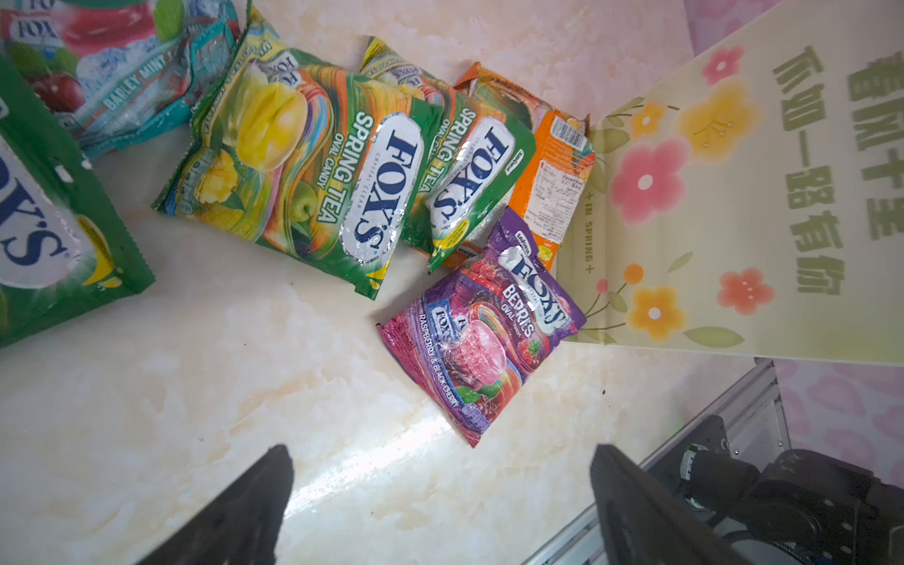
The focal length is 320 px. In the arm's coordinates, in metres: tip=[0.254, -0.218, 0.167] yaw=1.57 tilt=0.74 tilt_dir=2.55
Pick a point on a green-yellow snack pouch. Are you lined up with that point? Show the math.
Green-yellow snack pouch: pixel (299, 171)
Spot straight below the gripper: (337, 382)
Offset right in the image: about -0.036 m
Offset up in the image: about 0.126 m
Image right, in the arm's axes = (cos(yaw), sin(yaw)) = (cos(1.57), sin(1.57)) = (0.001, 1.000)
Image up, in the arm's axes = (-sin(yaw), cos(yaw)) = (-1.000, 0.001)
Move = offset right * image right + offset up * image up = -0.036 * (0.001, 1.000) + 0.126 * (-1.000, 0.001) = (-0.126, -0.036) m
Target = tip + move = (0.254, -0.218) + (-0.126, -0.036) = (0.128, -0.254) m
Distance to move = sqrt((-0.126)^2 + (-0.036)^2) = 0.131 m
Lined up (within 0.02 m)? 0.131 >= 0.02, so no
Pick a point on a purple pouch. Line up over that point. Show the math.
Purple pouch: pixel (478, 332)
Spot straight below the gripper: (337, 382)
Offset right in the image: about 0.095 m
Offset up in the image: about 0.033 m
Image right, in the arm's axes = (cos(yaw), sin(yaw)) = (cos(1.57), sin(1.57)) = (0.001, 1.000)
Image up, in the arm's axes = (-sin(yaw), cos(yaw)) = (-1.000, 0.001)
Move = offset right * image right + offset up * image up = 0.095 * (0.001, 1.000) + 0.033 * (-1.000, 0.001) = (-0.033, 0.095) m
Target = tip + move = (0.254, -0.218) + (-0.033, 0.095) = (0.221, -0.123) m
Distance to move = sqrt((-0.033)^2 + 0.095^2) = 0.101 m
Lined up to begin with (within 0.02 m)? 0.101 >= 0.02, so no
